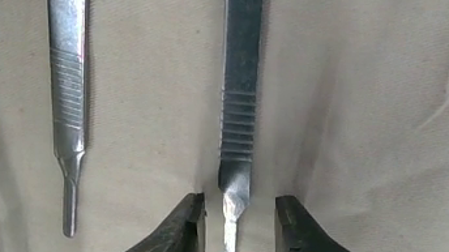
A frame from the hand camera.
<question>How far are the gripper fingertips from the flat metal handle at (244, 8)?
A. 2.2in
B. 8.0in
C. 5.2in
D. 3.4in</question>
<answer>A</answer>
